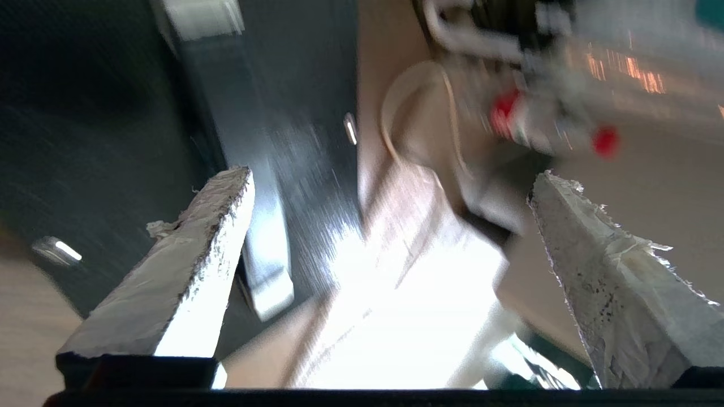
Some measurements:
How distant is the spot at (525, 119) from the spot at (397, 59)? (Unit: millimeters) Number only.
174

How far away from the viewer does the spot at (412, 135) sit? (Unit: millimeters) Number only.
518

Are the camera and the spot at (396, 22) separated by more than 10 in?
Yep.

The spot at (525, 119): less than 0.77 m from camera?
Yep.

